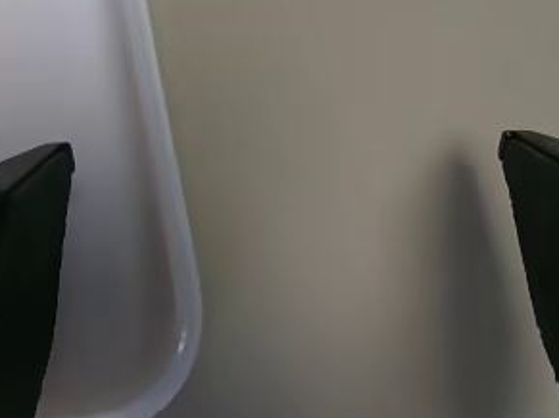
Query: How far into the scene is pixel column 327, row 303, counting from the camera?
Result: 13.3 centimetres
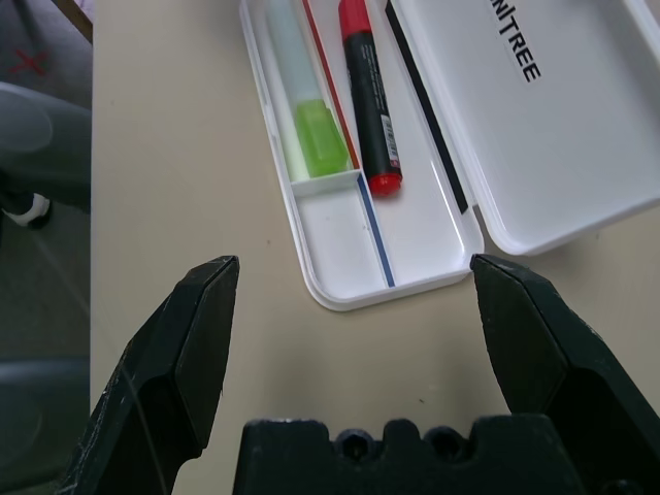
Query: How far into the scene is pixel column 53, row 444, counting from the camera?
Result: 30.7 centimetres
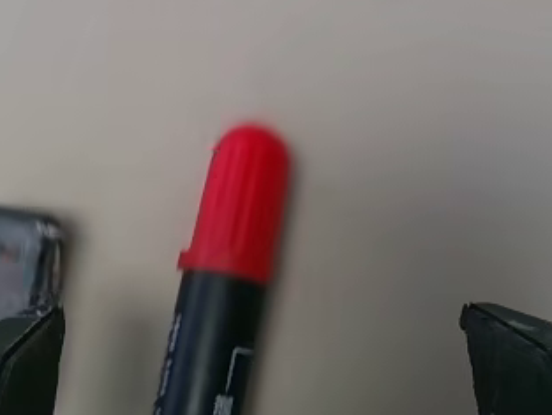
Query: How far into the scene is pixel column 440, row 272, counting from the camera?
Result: 15.7 centimetres
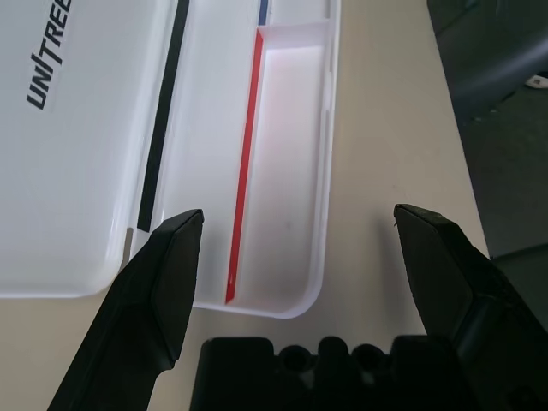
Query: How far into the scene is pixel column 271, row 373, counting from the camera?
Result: 6.2 centimetres
